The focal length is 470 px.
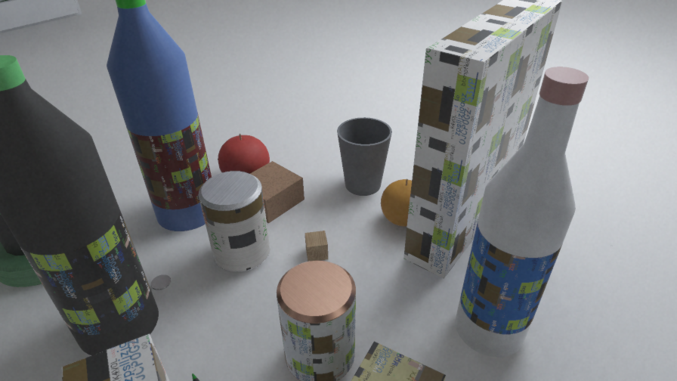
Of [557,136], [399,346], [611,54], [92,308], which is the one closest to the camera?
[557,136]

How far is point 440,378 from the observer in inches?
15.74

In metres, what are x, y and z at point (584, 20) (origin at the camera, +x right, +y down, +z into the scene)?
(0.702, -0.484, 1.340)

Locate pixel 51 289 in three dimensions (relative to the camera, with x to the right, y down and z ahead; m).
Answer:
(-0.269, 0.093, 0.440)

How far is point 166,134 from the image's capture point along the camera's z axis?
22.28 inches

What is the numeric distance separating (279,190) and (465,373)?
0.335 meters

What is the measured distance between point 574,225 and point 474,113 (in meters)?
0.321

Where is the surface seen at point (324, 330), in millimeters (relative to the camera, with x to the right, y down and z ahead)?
(-12, 124, 416)

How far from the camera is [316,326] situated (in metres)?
0.411

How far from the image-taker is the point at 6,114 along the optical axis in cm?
35.2

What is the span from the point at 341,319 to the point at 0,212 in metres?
0.300

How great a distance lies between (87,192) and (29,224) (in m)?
0.050

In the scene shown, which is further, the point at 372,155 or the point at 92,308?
the point at 372,155

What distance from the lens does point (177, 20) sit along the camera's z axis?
1.377 meters

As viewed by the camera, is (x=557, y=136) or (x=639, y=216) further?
(x=639, y=216)

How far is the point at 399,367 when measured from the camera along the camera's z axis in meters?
0.408

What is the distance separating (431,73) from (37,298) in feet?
1.724

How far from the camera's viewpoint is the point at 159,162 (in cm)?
58.7

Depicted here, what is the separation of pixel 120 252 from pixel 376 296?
28.7cm

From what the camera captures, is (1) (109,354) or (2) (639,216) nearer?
(1) (109,354)

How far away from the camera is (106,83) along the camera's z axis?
1.043 m

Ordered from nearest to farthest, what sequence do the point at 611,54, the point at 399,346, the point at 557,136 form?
1. the point at 557,136
2. the point at 399,346
3. the point at 611,54

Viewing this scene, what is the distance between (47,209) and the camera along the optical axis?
0.381 m
